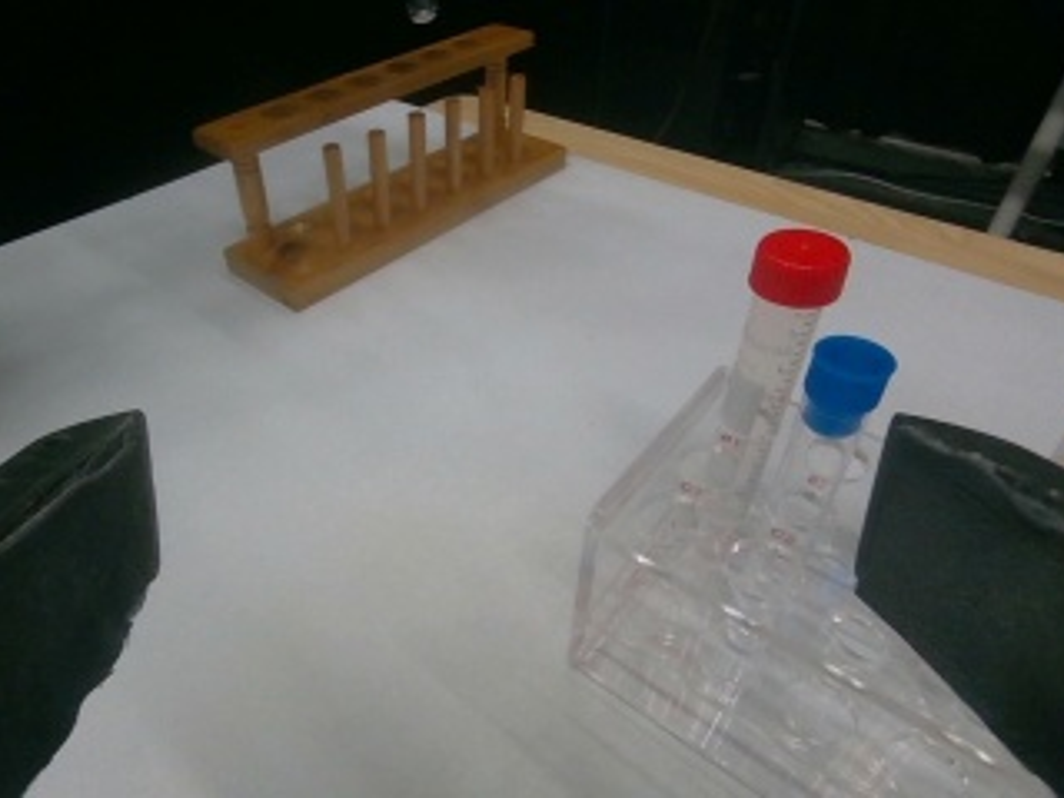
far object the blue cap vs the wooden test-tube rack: the wooden test-tube rack
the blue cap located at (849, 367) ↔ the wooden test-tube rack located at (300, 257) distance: 30.7 centimetres
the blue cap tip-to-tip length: 2.2 centimetres
